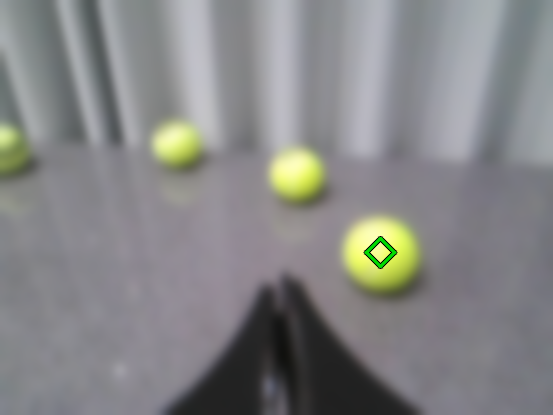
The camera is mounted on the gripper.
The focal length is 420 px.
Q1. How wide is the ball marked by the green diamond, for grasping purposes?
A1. Approx. 0.067m

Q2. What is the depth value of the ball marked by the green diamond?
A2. Approx. 0.366m

